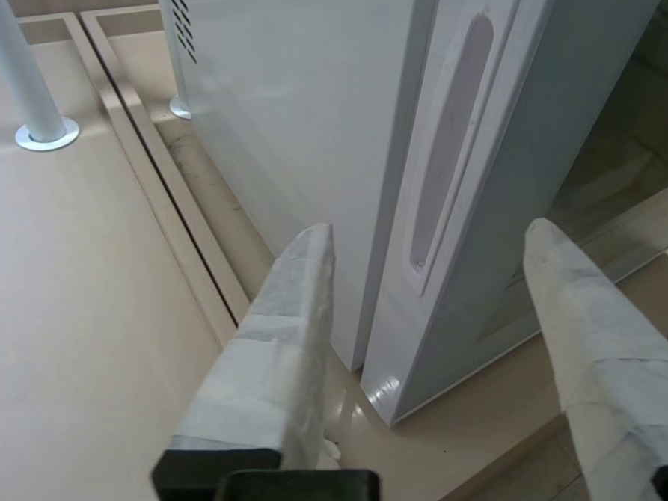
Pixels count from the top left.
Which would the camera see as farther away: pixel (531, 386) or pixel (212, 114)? Pixel (212, 114).
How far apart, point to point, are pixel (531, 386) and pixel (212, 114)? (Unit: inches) About 14.8 in.
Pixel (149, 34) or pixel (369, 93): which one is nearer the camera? Pixel (369, 93).
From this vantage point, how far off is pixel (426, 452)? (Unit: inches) About 14.2 in.
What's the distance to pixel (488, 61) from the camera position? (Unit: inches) About 5.8 in.
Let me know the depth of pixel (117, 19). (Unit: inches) About 27.5 in.
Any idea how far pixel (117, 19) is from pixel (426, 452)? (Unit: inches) About 26.5 in.
